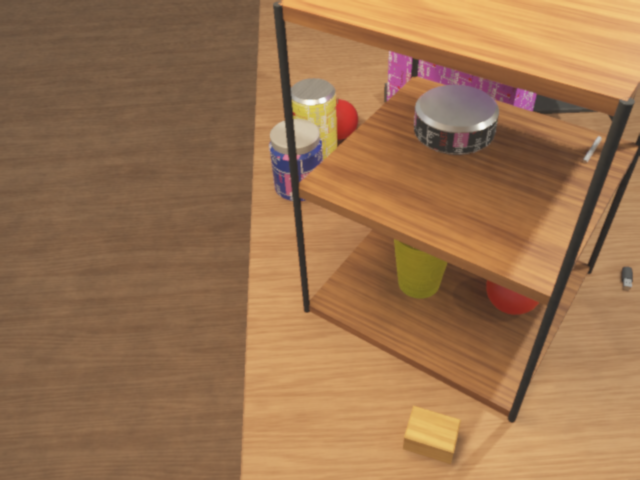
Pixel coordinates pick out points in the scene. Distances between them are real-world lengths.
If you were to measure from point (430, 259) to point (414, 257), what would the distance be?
0.058 feet

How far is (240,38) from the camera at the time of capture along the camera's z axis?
8.402ft

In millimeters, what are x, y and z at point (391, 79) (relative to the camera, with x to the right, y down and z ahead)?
(99, -223, 852)

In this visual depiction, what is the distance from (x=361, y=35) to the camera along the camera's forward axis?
1.469 feet

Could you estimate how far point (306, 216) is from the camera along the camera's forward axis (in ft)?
2.84

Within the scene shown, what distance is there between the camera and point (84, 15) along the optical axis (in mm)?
2778

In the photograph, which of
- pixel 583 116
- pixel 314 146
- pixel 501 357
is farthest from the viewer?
pixel 583 116

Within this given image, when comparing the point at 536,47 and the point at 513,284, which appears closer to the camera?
the point at 536,47

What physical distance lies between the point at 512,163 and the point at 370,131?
0.15 meters

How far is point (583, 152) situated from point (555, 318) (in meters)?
0.20

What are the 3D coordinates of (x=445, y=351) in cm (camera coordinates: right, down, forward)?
(14.0, 12.4, 68.4)

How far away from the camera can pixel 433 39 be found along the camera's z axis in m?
0.43

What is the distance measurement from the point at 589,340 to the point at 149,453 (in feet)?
3.13

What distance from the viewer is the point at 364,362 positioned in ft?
2.27

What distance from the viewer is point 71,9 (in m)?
2.83

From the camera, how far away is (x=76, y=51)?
2.54 m

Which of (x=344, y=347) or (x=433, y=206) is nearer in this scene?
(x=433, y=206)

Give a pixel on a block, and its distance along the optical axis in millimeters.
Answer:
(431, 434), 600 millimeters
